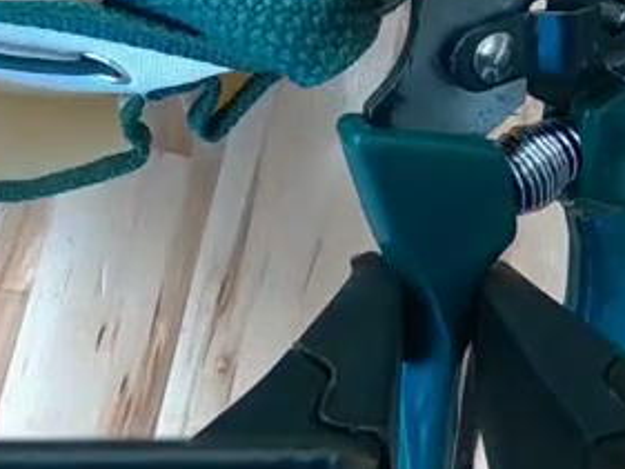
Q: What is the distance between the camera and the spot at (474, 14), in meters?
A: 0.087 m
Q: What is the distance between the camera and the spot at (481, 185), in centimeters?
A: 9.4 cm
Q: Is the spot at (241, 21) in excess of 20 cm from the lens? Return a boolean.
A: false
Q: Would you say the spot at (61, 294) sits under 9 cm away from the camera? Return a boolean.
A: false
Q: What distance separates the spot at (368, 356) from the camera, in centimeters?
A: 7.5 cm
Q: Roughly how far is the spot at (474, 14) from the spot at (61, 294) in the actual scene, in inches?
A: 6.5 in
